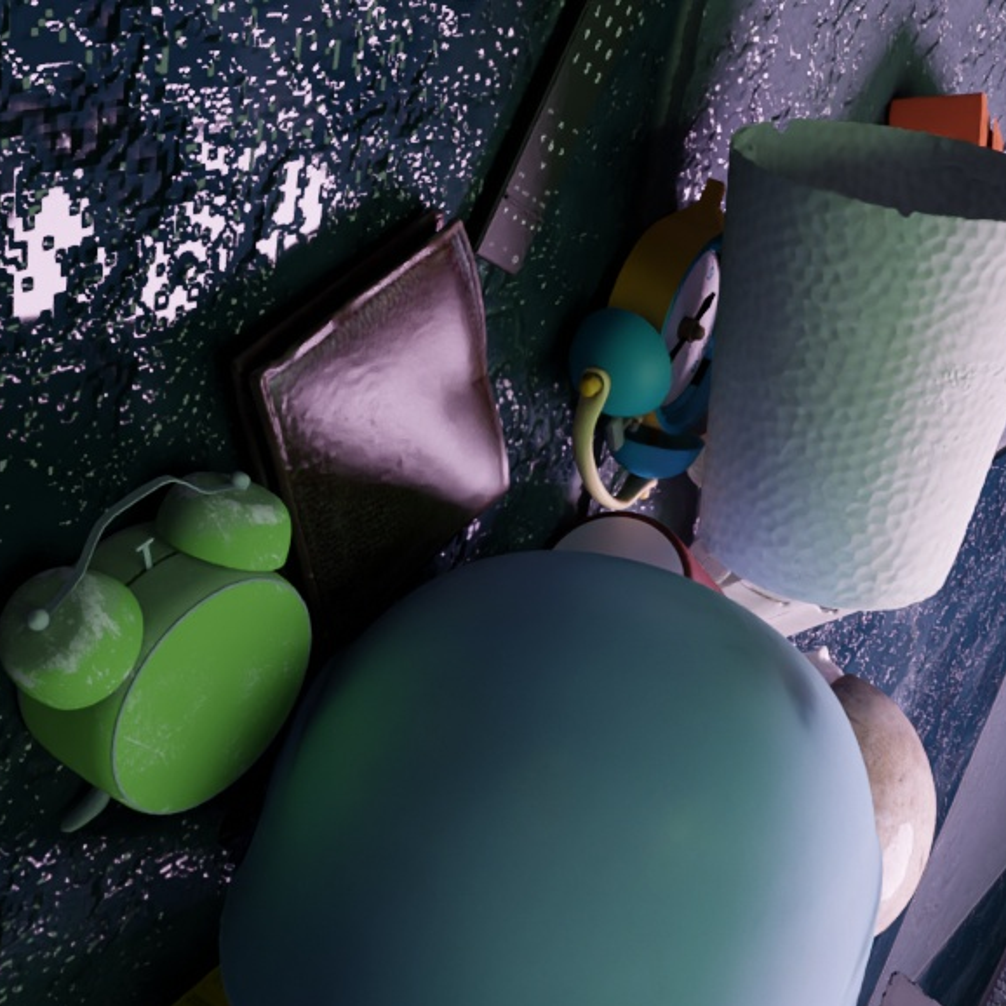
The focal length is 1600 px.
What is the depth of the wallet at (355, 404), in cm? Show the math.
Edges: (436, 213), (324, 645)
Actual size: about 14.5 cm
Size in the image = sqrt((436 - 324)^2 + (645 - 213)^2) = 446 px
Distance = focal length * actual size / size in the image = 1600 * 14.5 / 446 = 52.0 cm
